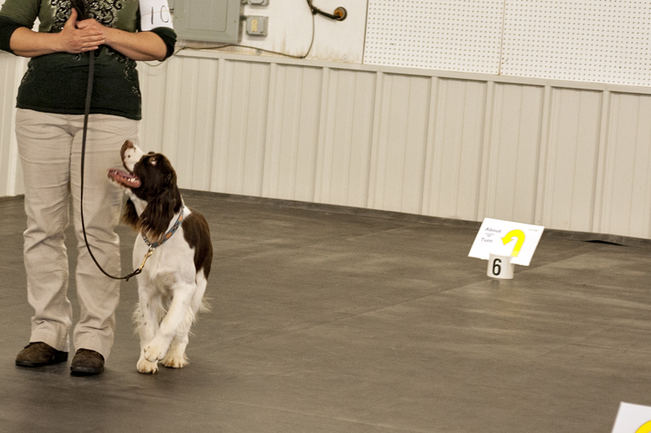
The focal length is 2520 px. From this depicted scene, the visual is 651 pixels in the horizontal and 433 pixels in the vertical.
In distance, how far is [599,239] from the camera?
1886cm

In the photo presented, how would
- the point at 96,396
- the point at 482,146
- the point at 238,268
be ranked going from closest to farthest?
1. the point at 96,396
2. the point at 238,268
3. the point at 482,146

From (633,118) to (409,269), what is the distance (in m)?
3.84

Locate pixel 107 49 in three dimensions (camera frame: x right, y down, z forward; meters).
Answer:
(-0.79, -0.60, 9.05)

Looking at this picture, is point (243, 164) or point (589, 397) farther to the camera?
point (243, 164)

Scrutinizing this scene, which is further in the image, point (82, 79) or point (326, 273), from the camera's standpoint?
point (326, 273)

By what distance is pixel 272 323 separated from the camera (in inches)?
464

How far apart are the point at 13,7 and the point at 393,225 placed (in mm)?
10272

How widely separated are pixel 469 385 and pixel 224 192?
1087cm

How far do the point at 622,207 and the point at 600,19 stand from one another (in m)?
1.41

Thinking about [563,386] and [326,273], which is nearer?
[563,386]

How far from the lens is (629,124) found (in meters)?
18.6

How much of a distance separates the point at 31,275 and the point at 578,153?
986cm

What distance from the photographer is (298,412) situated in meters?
8.88

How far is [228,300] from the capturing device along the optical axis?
12.6 metres

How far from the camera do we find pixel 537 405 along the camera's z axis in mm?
9501

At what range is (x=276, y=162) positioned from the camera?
20398mm

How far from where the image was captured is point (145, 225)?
926cm

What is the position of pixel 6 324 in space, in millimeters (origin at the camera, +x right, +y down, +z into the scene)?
(-1398, 472, 11007)

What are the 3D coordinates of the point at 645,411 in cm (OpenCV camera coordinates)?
(94, 57, 745)

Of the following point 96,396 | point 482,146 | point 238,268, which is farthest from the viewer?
point 482,146

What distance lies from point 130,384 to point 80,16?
1386mm

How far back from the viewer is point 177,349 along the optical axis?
9.84 metres
